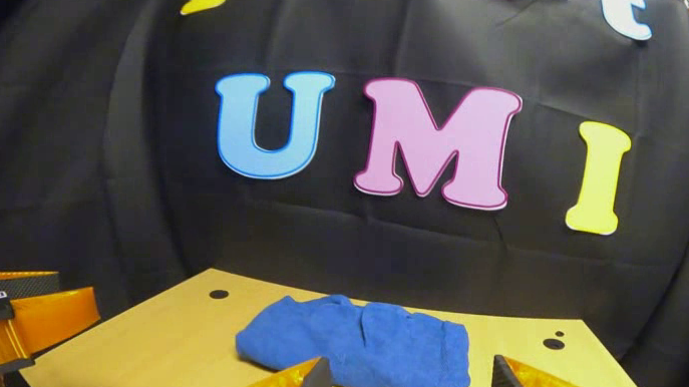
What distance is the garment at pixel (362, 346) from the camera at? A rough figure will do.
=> Approximately 55 cm.
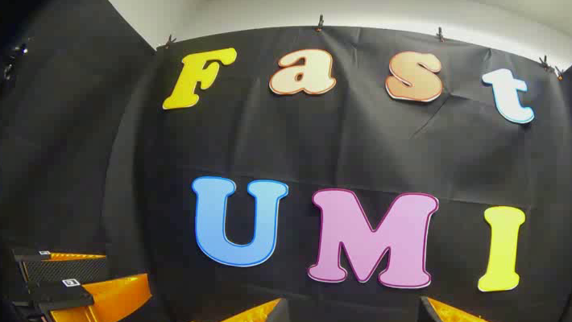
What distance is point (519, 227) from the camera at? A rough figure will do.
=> Approximately 53 cm.
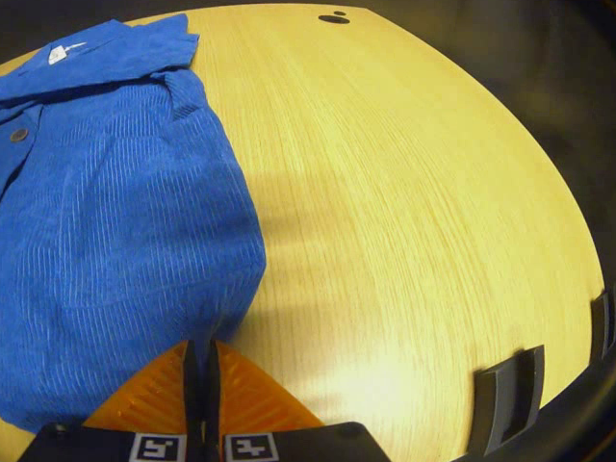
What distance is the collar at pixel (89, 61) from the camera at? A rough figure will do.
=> Approximately 26 cm.
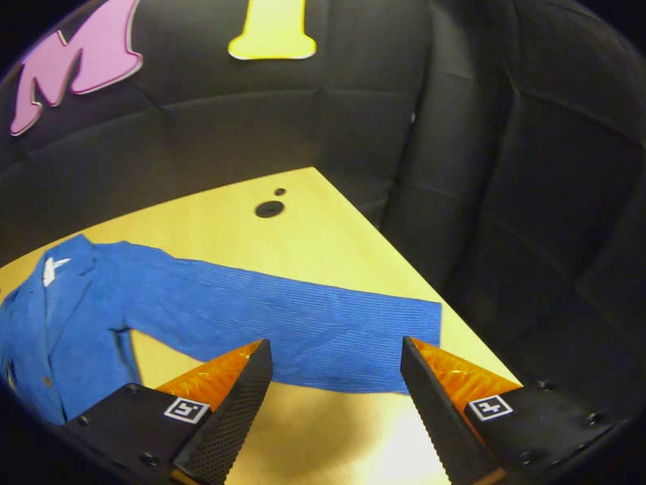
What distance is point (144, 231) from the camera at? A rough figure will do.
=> Approximately 41 cm.
